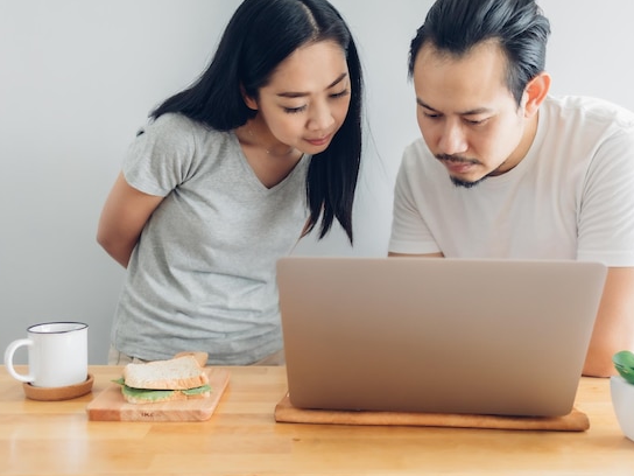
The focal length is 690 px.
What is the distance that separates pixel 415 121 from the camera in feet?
6.24

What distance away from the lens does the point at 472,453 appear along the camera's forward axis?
791mm

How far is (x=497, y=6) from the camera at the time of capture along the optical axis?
134 centimetres

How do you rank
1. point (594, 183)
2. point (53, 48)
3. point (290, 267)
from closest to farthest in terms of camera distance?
point (290, 267), point (594, 183), point (53, 48)

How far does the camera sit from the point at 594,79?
1880 mm

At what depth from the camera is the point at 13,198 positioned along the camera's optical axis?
192 cm

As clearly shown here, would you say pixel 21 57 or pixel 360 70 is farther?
pixel 21 57

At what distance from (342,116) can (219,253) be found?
407 millimetres

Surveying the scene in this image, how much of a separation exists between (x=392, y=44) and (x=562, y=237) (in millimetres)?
731

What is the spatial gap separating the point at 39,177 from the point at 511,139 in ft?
4.14

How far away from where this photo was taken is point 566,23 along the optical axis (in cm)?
186

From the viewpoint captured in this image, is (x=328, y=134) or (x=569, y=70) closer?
(x=328, y=134)

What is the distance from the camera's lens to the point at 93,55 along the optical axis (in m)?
1.87

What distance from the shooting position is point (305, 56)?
4.59 feet

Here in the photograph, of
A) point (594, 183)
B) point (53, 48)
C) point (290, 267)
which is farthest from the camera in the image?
point (53, 48)

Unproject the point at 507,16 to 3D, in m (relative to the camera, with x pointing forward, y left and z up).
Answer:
(1.34, -0.37, 0.43)

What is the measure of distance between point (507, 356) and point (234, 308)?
853mm

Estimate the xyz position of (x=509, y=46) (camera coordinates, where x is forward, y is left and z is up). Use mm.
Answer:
(1348, -376, 373)

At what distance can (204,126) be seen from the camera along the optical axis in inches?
59.4

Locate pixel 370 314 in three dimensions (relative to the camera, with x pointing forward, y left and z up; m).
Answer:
(0.82, -0.06, -0.09)

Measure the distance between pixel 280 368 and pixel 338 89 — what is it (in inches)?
23.9

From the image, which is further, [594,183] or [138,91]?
[138,91]

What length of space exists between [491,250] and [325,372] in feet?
2.56
